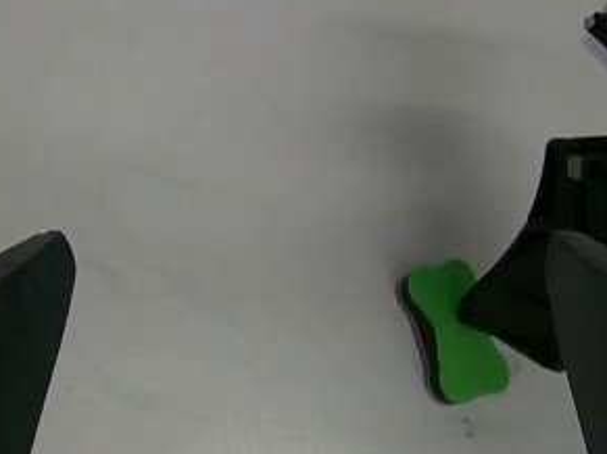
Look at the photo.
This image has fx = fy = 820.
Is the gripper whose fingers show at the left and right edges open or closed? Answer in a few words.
It is open.

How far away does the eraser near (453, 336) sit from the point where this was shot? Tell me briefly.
The scene depth at the eraser near (453, 336) is 424 millimeters.

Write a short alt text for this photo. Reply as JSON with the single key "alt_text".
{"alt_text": "A wrist camera view of a green and black eraser on a pale surface, with dark gripper fingers at the left and right edges and another black object touching the eraser."}

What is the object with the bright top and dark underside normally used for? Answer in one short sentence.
It is normally used for wiping marker off a whiteboard.

